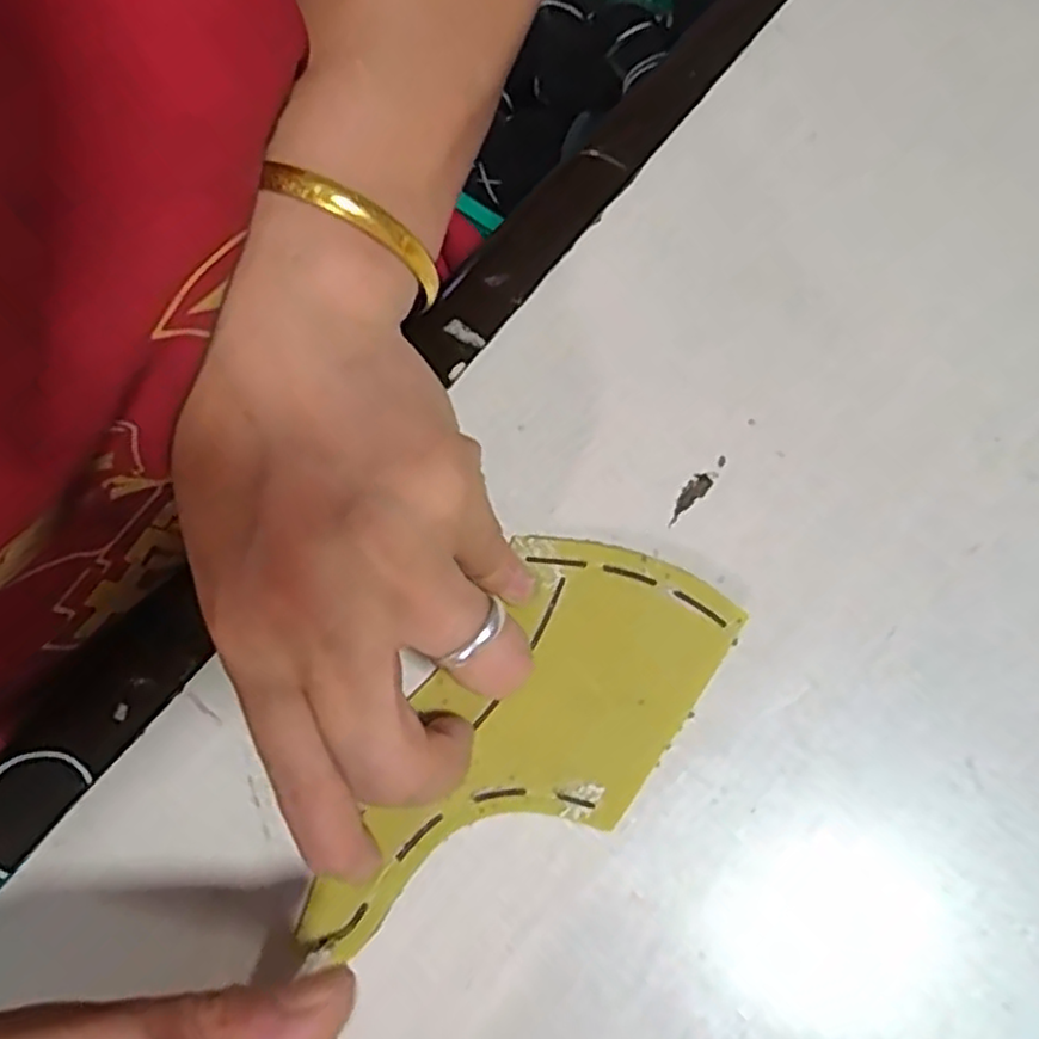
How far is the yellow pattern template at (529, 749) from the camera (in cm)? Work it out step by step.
Edges: (619, 547), (341, 963)
True size ≈ 14.6 cm
Size in pixels = sqrt((619 - 341)^2 + (963 - 547)^2) = 500 px
Focal length ≈ 810 px
Depth = focal length * true size / size in pixels = 810 * 14.6 / 500 = 23.7 cm
